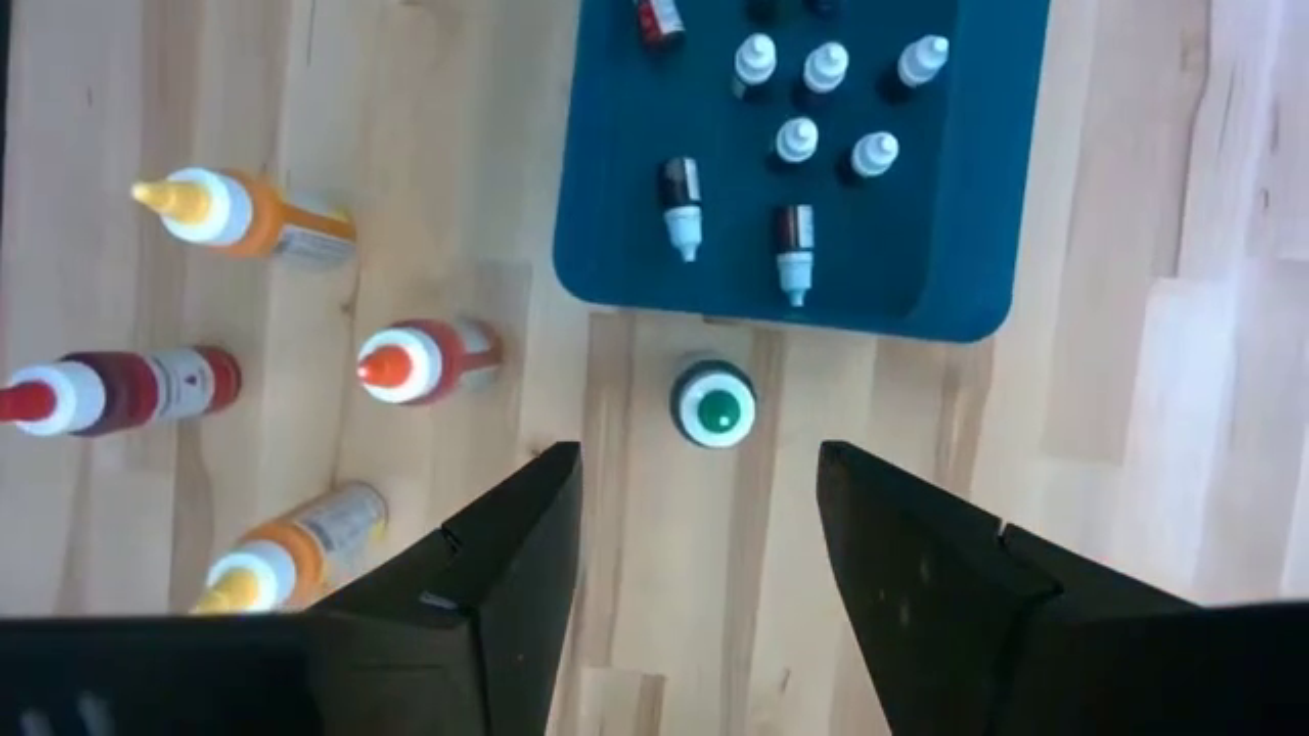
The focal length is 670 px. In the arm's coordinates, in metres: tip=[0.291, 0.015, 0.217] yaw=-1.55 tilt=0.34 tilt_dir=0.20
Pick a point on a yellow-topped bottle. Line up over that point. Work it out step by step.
Yellow-topped bottle: pixel (226, 211)
Where the gripper would land: (701, 411)
Offset right in the picture: about -0.175 m
Offset up in the picture: about 0.071 m
Picture right, in the arm's axes = (cos(yaw), sin(yaw)) = (cos(-1.55), sin(-1.55)) = (0.021, -1.000)
Picture up, in the arm's axes = (-sin(yaw), cos(yaw)) = (1.000, 0.021)
Move = offset right * picture right + offset up * picture up = -0.175 * (0.021, -1.000) + 0.071 * (1.000, 0.021) = (0.067, 0.176) m
Target = tip + move = (0.291, 0.015) + (0.067, 0.176) = (0.358, 0.191) m
Length of the move = sqrt(0.067^2 + 0.176^2) = 0.188 m
Lined up before the move (within 0.02 m)? 0.188 >= 0.02, so no
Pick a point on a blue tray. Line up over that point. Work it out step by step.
Blue tray: pixel (915, 254)
Where the gripper would land: (701, 411)
Offset right in the picture: about 0.106 m
Offset up in the picture: about 0.070 m
Picture right, in the arm's axes = (cos(yaw), sin(yaw)) = (cos(-1.55), sin(-1.55)) = (0.021, -1.000)
Picture up, in the arm's axes = (-sin(yaw), cos(yaw)) = (1.000, 0.021)
Move = offset right * picture right + offset up * picture up = 0.106 * (0.021, -1.000) + 0.070 * (1.000, 0.021) = (0.072, -0.105) m
Target = tip + move = (0.291, 0.015) + (0.072, -0.105) = (0.363, -0.090) m
Length of the move = sqrt(0.072^2 + (-0.105)^2) = 0.127 m
Lined up before the move (within 0.02 m)? 0.127 >= 0.02, so no
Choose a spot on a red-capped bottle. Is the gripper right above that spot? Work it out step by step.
Red-capped bottle: pixel (93, 395)
Where the gripper would land: (701, 411)
Offset right in the picture: about -0.234 m
Offset up in the picture: about 0.002 m
Picture right, in the arm's axes = (cos(yaw), sin(yaw)) = (cos(-1.55), sin(-1.55)) = (0.021, -1.000)
Picture up, in the arm's axes = (-sin(yaw), cos(yaw)) = (1.000, 0.021)
Move = offset right * picture right + offset up * picture up = -0.234 * (0.021, -1.000) + 0.002 * (1.000, 0.021) = (-0.003, 0.234) m
Target = tip + move = (0.291, 0.015) + (-0.003, 0.234) = (0.288, 0.249) m
Length of the move = sqrt((-0.003)^2 + 0.234^2) = 0.234 m
Lined up (within 0.02 m)? 0.234 >= 0.02, so no
